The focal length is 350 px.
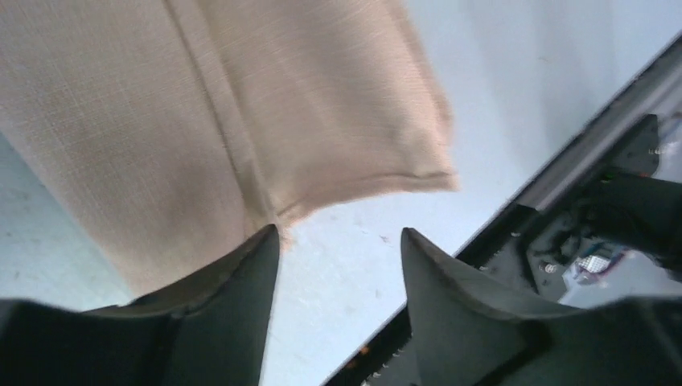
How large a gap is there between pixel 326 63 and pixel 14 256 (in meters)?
0.15

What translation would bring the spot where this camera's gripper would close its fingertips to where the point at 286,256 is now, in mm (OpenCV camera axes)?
(-30, 17, 45)

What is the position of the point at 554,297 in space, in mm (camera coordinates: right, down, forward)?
(203, 98, 328)

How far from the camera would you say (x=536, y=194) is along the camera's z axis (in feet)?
0.96

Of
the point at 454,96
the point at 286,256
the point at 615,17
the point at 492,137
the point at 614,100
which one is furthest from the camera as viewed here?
the point at 614,100

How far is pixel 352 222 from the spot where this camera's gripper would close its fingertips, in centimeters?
6.0

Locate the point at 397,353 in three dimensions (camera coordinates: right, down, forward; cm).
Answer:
(4.1, 11.8, 25.6)

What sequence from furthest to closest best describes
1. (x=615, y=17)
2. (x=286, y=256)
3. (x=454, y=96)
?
(x=615, y=17) → (x=454, y=96) → (x=286, y=256)

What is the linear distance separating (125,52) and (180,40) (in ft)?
0.07

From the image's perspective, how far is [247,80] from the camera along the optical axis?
0.16m

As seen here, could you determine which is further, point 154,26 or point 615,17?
point 615,17

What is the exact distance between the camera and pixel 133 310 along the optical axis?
6.3 centimetres

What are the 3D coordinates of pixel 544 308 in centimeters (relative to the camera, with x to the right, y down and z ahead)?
(3.8, 2.1, 6.4)

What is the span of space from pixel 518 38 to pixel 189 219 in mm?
236

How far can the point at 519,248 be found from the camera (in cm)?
28.9

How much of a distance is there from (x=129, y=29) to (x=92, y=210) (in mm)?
76

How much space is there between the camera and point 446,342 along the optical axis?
96 mm

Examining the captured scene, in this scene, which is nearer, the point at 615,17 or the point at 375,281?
the point at 375,281

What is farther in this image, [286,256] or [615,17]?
[615,17]

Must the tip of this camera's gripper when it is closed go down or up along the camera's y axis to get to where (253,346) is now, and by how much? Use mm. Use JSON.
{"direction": "down", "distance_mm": 36}

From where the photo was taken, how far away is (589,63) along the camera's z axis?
27.5 cm

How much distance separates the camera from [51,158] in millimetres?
135

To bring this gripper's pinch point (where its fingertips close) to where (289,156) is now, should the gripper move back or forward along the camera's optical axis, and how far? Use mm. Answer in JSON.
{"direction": "forward", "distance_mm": 25}

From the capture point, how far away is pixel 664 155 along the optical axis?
36.0cm

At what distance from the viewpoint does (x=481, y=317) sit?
0.07 metres

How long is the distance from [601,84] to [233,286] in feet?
1.11

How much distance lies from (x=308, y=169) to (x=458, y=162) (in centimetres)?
11.4
